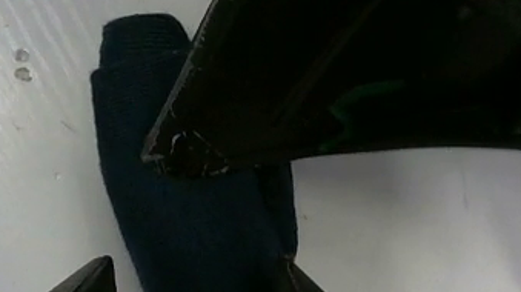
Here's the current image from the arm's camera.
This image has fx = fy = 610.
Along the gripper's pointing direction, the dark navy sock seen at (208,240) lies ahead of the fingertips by 0.013m.
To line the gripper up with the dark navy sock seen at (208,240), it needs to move 0.004m right.
